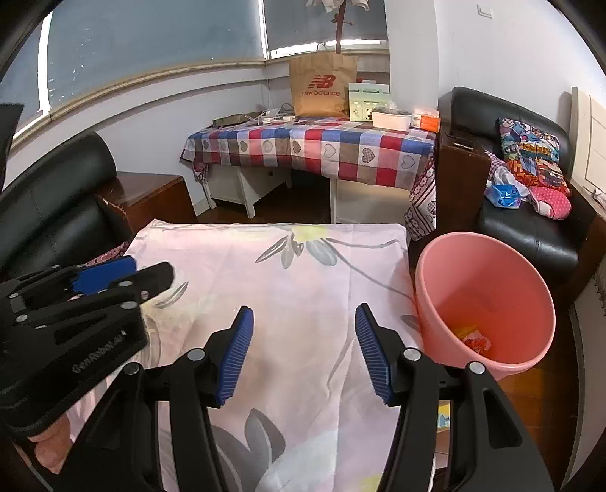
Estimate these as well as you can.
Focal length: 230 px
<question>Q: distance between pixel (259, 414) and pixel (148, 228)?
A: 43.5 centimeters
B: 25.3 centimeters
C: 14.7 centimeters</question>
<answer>A</answer>
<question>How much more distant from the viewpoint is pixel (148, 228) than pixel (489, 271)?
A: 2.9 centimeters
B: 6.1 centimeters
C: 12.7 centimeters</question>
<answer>C</answer>
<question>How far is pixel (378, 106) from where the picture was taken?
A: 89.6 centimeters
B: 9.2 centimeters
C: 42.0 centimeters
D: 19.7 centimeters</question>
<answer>A</answer>
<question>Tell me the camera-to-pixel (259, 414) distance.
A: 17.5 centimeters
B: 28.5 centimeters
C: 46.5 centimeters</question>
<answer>A</answer>
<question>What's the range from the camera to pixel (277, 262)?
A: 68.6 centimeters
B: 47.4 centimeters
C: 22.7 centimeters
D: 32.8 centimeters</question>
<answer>D</answer>
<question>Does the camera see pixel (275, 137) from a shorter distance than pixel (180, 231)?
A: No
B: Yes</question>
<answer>A</answer>
